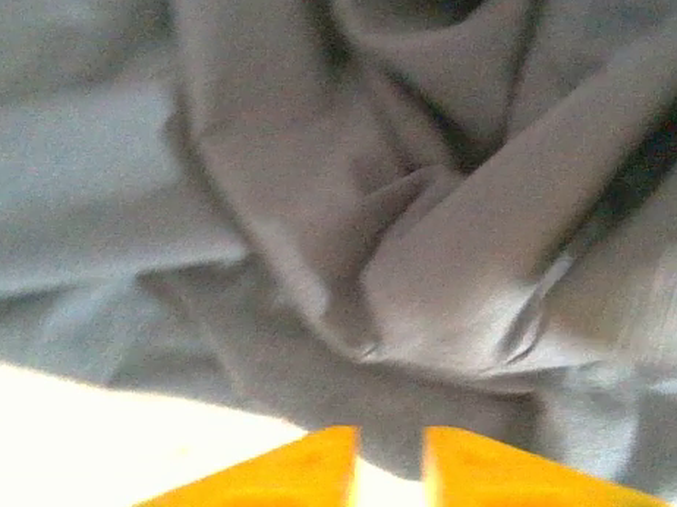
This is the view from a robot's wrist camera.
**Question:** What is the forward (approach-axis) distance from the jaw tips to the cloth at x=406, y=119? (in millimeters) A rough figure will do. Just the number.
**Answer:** 76

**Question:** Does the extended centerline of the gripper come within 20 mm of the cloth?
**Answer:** no

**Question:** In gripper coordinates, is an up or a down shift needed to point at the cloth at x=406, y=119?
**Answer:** up

